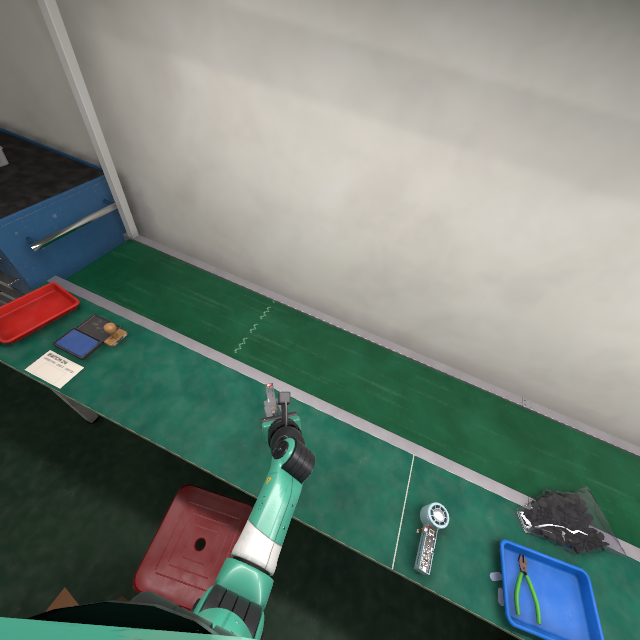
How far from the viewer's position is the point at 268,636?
1112mm

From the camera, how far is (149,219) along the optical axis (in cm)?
132.1

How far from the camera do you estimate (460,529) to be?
769mm

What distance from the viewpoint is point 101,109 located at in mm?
1027

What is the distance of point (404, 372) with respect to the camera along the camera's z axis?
3.461 feet

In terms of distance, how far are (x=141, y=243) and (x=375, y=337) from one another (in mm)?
1043

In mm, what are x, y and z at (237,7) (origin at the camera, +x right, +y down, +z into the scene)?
(-191, -722, 692)

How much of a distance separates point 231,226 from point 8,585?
1.547 metres

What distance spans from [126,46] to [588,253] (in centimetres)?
137.2

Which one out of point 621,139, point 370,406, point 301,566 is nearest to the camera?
point 621,139

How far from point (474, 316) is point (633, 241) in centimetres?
41.3

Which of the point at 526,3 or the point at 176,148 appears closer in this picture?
the point at 526,3

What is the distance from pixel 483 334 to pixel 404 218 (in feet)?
1.657

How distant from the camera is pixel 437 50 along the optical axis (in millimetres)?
613

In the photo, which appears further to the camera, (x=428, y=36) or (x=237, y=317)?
(x=237, y=317)

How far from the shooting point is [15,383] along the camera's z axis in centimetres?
153.5

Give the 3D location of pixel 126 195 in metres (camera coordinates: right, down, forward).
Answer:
(-0.822, -0.529, 1.273)

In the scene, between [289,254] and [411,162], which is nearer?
[411,162]

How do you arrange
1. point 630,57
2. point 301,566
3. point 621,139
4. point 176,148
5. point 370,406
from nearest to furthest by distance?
point 630,57, point 621,139, point 370,406, point 176,148, point 301,566

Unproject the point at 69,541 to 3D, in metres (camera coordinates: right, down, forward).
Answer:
(-0.995, 0.880, 1.190)

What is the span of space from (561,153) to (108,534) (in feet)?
6.370

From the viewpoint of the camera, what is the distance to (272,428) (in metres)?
0.603

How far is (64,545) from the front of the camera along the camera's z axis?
1.180 m
